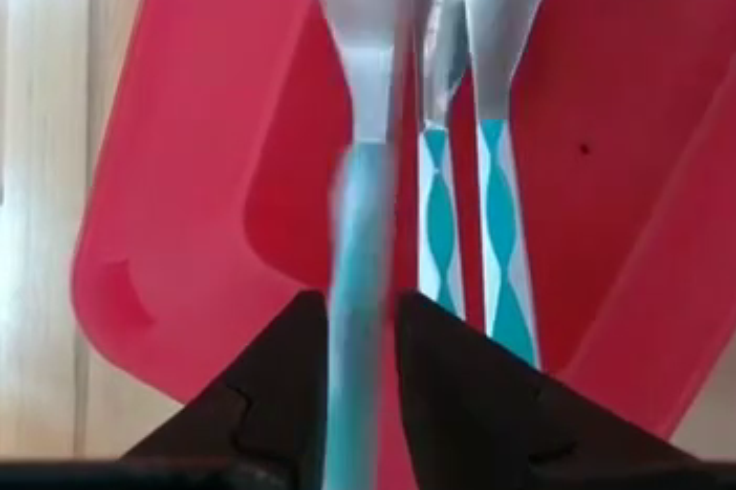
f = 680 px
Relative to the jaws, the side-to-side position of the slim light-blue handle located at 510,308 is 3.1 centimetres to the right.
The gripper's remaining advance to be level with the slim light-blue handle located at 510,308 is 2.1 centimetres.
